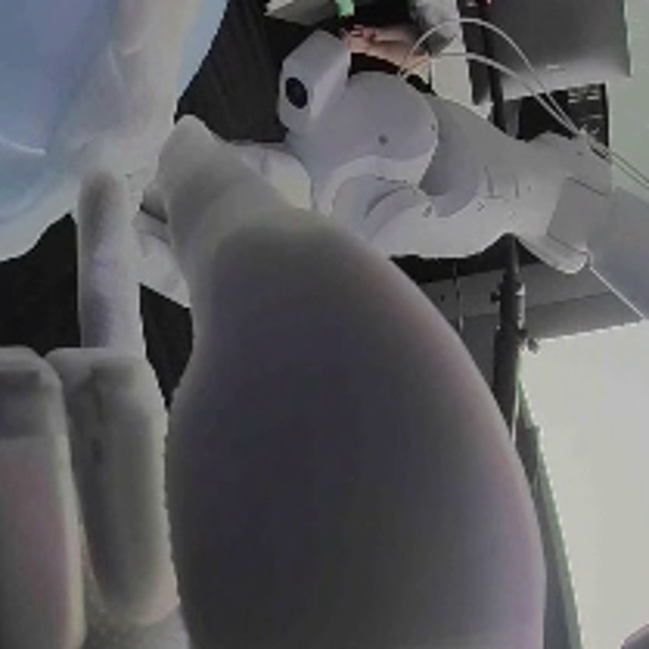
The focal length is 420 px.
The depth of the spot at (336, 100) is 29 cm.
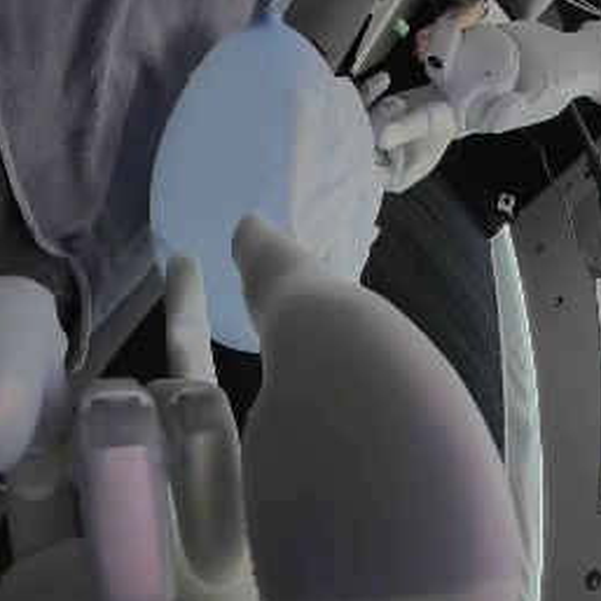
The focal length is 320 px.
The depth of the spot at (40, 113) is 11 cm.
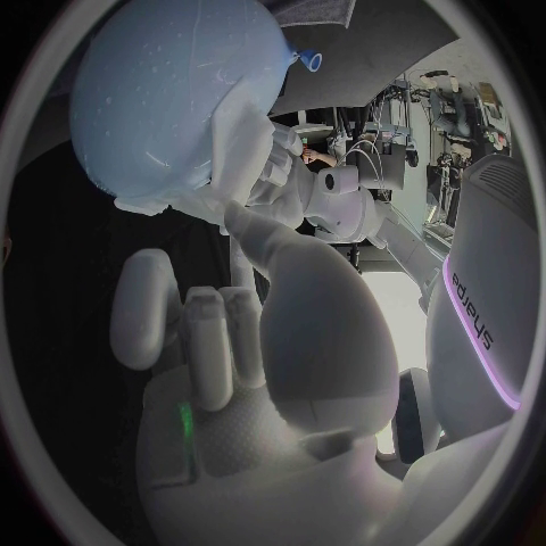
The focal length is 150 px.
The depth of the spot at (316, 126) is 116 cm.
